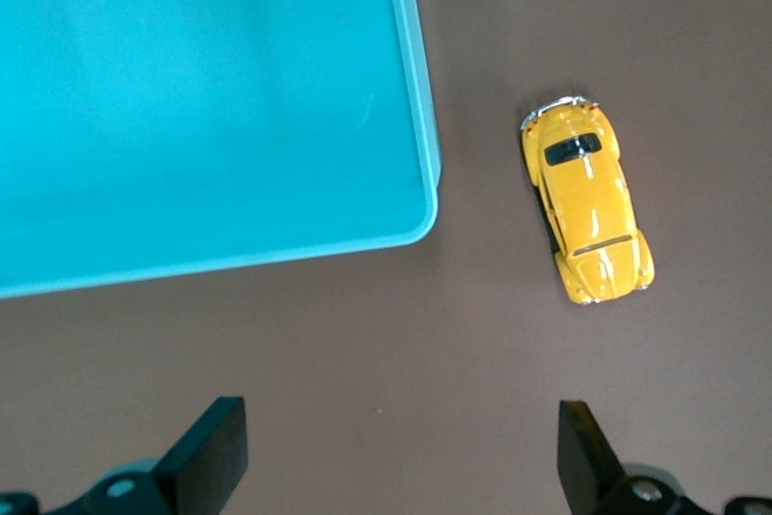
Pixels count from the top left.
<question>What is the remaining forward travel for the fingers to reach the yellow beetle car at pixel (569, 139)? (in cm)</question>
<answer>The yellow beetle car at pixel (569, 139) is 12 centimeters ahead.</answer>
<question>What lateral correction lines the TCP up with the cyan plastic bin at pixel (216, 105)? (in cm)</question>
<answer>About 12 centimeters left.</answer>
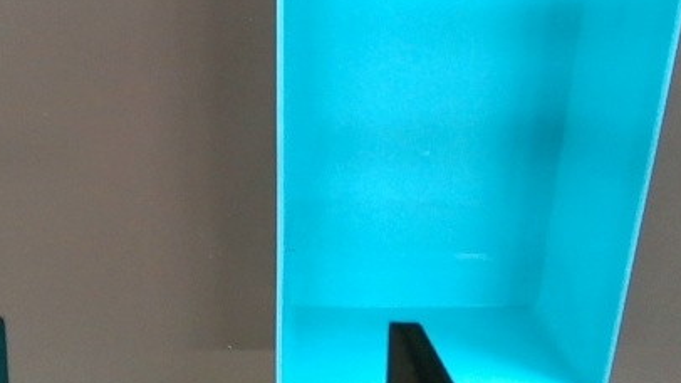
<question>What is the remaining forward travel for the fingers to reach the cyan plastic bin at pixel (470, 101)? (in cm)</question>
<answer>The cyan plastic bin at pixel (470, 101) is 35 centimeters ahead.</answer>
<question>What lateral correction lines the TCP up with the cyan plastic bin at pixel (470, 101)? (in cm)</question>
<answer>About 19 centimeters right.</answer>
